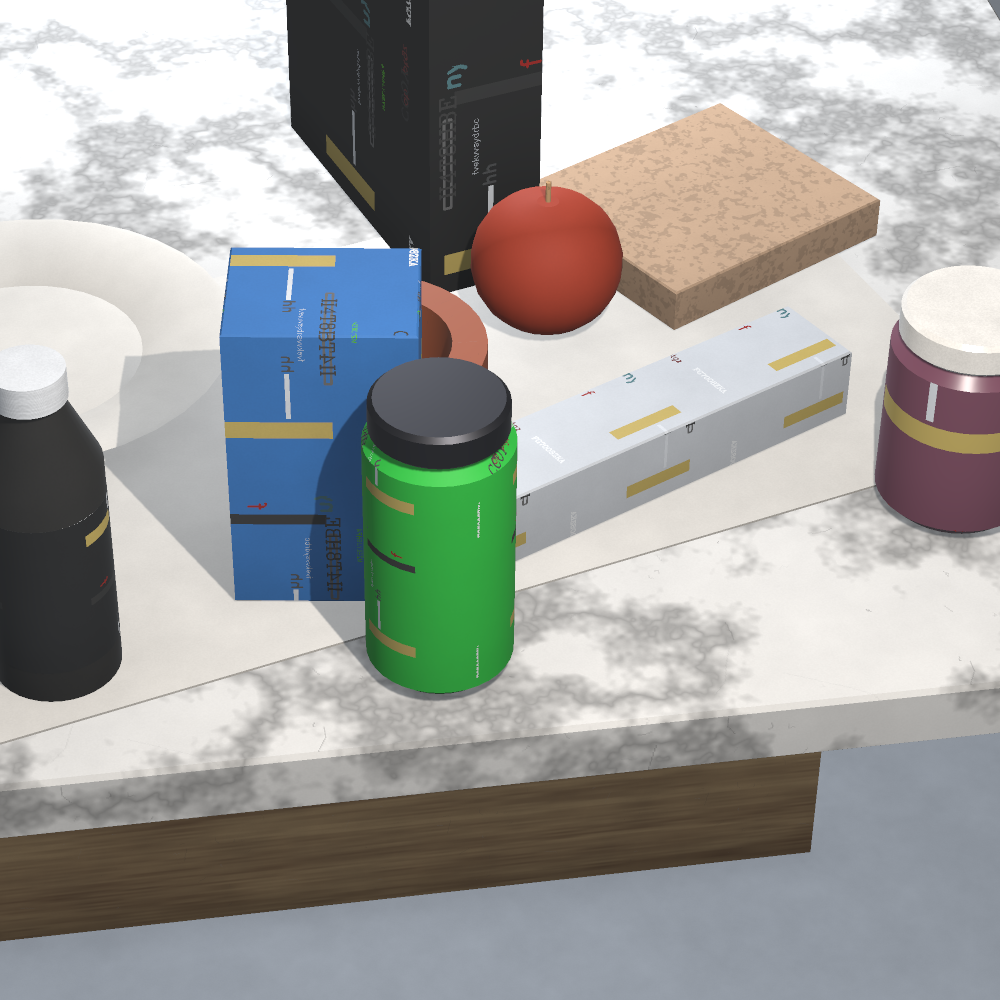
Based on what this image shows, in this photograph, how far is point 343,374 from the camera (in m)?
1.125

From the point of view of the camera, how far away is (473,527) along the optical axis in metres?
1.098

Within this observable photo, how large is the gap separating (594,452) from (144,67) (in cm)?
44.8

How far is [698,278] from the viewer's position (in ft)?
4.428

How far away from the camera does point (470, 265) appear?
1.372 metres

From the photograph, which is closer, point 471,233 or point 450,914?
point 471,233

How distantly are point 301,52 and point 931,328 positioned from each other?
412 mm

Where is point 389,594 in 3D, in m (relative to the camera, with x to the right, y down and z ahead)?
(-0.043, 0.037, 1.123)

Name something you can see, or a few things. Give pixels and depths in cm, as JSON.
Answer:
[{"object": "box", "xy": [717, 212], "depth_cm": 139.5}]

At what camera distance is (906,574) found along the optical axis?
3.995 feet

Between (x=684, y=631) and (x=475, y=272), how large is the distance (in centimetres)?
23.1

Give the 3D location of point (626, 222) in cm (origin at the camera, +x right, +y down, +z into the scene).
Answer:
(6.1, -13.3, 138.7)

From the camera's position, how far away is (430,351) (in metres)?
1.296

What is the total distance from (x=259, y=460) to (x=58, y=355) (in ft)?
0.342

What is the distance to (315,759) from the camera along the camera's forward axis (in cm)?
112.9

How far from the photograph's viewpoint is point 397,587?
1.118 metres

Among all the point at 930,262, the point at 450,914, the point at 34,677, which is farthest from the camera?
the point at 450,914
